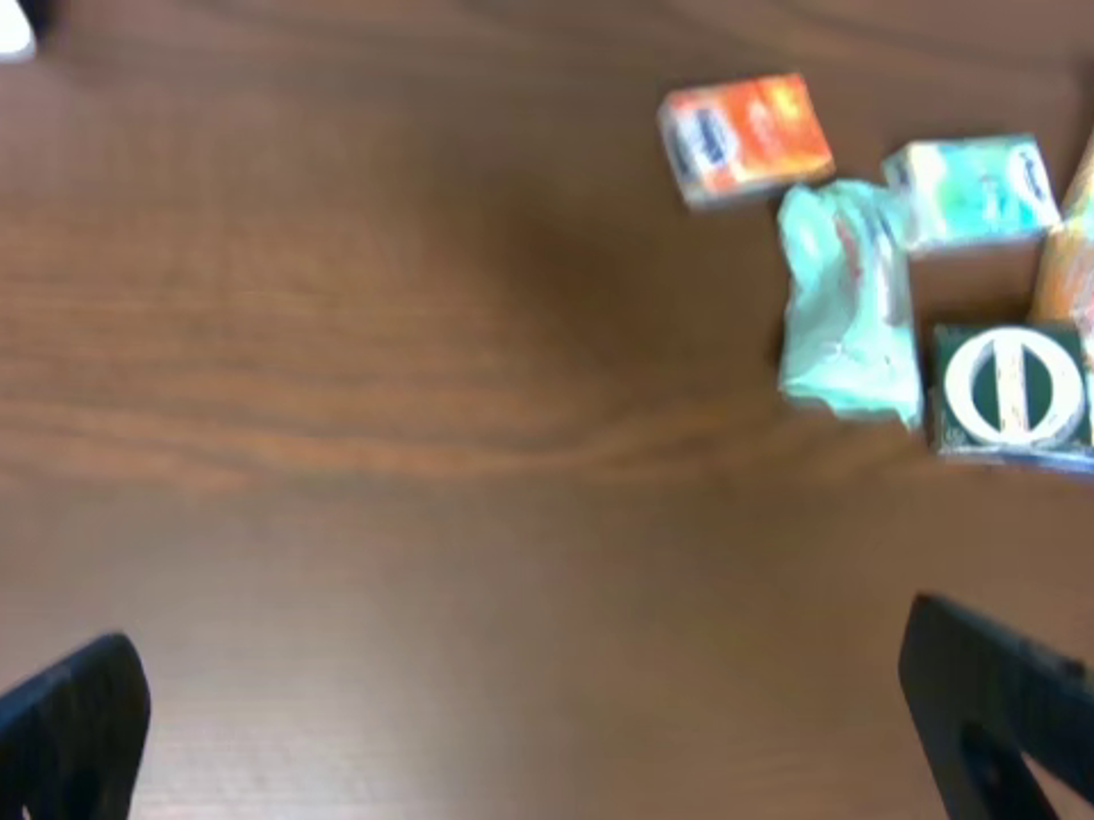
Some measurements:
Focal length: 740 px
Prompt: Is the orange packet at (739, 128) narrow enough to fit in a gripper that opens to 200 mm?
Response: Yes

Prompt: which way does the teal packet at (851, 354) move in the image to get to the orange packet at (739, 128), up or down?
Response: up

